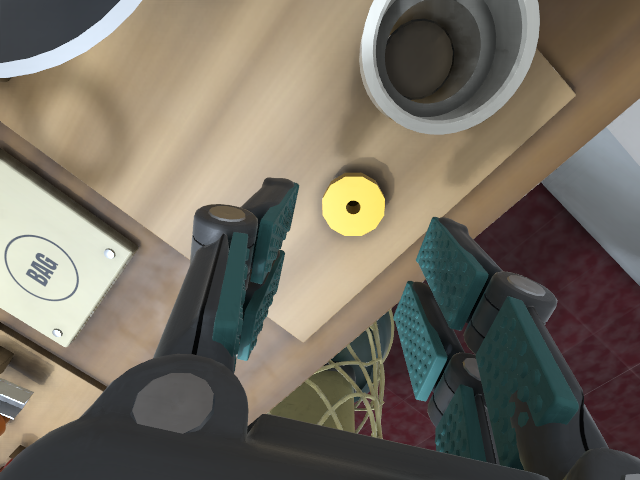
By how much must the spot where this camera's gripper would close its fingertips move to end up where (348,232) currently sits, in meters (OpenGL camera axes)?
(0.006, 0.018, -0.080)

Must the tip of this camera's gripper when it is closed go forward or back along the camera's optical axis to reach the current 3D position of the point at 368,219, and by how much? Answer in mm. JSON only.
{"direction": "forward", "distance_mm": 76}

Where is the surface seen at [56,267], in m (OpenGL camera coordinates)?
(-0.193, -0.020, -0.249)

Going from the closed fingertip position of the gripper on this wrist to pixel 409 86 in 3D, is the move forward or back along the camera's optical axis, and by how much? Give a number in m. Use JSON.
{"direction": "forward", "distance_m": 0.030}

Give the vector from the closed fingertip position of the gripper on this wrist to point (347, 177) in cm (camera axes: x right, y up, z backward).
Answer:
(0.4, 4.9, -6.7)

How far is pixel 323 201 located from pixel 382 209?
0.035 m

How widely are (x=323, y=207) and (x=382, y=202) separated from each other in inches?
1.37

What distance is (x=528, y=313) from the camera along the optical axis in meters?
0.077

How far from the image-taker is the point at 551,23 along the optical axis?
0.582ft

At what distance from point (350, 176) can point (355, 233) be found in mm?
35

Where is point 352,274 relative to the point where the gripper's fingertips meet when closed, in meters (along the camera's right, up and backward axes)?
(0.011, -0.011, -0.109)

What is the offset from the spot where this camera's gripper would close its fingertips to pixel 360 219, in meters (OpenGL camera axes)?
(0.013, 0.025, -0.076)

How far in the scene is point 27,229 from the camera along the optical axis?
238 mm

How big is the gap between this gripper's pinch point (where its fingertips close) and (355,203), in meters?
0.097

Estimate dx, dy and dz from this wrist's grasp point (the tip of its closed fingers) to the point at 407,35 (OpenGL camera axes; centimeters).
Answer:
(2.7, 10.3, -2.2)

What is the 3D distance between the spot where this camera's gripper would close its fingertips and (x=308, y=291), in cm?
12.2

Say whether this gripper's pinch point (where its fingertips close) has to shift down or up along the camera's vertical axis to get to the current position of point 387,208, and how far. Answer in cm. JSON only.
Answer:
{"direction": "up", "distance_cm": 3.3}

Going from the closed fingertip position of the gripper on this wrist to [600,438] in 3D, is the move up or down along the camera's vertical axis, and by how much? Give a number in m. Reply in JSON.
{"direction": "down", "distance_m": 0.019}

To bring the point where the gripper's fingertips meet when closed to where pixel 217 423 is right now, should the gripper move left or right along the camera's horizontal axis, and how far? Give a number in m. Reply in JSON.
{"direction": "left", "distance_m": 0.022}

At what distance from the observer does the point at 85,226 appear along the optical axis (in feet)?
0.768
